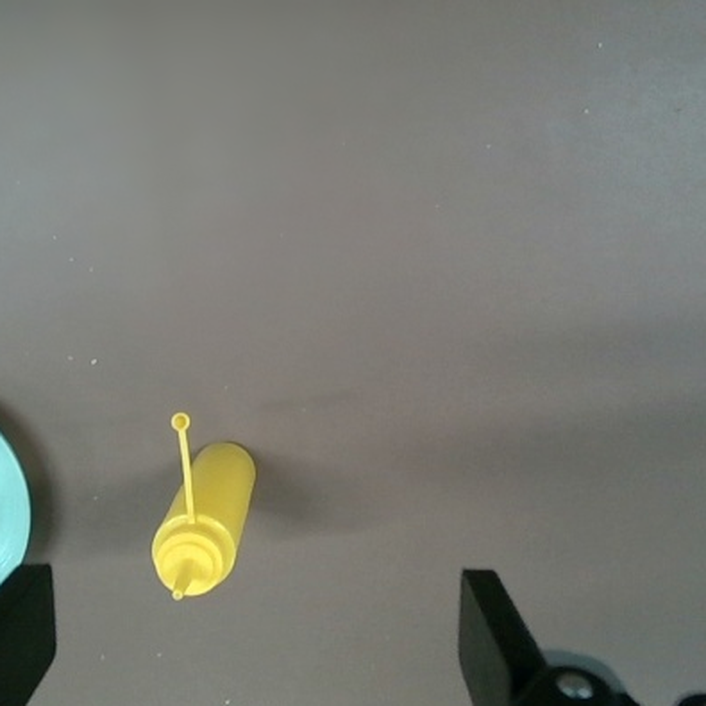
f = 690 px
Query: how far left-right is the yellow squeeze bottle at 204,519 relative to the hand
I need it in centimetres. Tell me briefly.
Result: From here, 4.6 centimeters to the left.
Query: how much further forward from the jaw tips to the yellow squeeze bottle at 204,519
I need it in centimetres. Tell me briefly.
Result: I'd say 21.8 centimeters.
